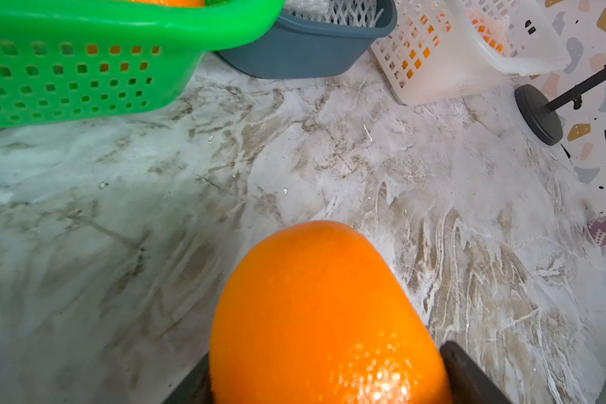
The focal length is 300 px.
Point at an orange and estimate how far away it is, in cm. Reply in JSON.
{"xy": [326, 364], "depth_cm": 6.6}
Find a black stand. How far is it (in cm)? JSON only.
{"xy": [537, 109], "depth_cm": 51.3}
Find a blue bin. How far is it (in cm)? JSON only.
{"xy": [303, 50], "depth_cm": 20.5}
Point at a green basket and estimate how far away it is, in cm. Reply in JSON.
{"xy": [21, 55], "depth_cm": 9.8}
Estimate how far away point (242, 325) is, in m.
0.074
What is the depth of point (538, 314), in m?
0.311
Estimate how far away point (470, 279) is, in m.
0.274
